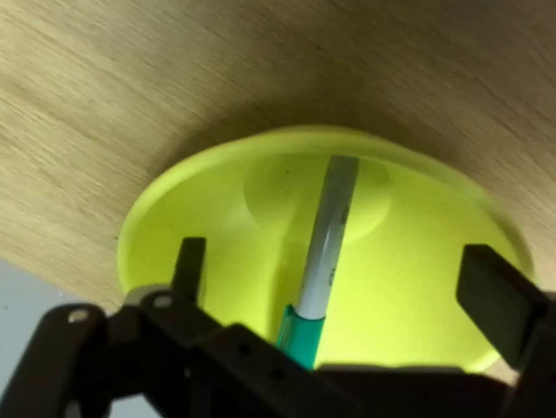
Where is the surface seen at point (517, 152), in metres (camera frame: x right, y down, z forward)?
(0.108, -0.025, 0.231)

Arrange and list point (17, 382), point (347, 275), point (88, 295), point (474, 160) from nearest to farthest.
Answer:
point (17, 382), point (474, 160), point (347, 275), point (88, 295)

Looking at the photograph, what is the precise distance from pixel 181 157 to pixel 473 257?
0.149 metres

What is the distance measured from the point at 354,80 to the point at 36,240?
225 millimetres

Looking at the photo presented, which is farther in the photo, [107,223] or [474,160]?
[107,223]

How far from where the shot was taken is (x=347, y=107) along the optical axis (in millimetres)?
222

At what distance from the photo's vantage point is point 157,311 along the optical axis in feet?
0.358

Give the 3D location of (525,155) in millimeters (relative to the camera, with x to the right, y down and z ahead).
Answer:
(112, -24, 232)

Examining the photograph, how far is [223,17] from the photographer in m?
0.198

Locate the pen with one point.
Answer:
[329,239]

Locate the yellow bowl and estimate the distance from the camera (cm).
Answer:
(410,285), 24.8 cm

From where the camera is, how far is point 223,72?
21.5cm

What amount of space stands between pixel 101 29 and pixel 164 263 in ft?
0.362

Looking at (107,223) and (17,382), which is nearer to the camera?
(17,382)

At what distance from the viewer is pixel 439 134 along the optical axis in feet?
0.747

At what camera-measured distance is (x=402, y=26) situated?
0.196 m

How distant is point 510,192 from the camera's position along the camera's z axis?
0.246m

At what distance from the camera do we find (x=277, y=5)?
194mm

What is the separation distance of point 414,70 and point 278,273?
0.134 m
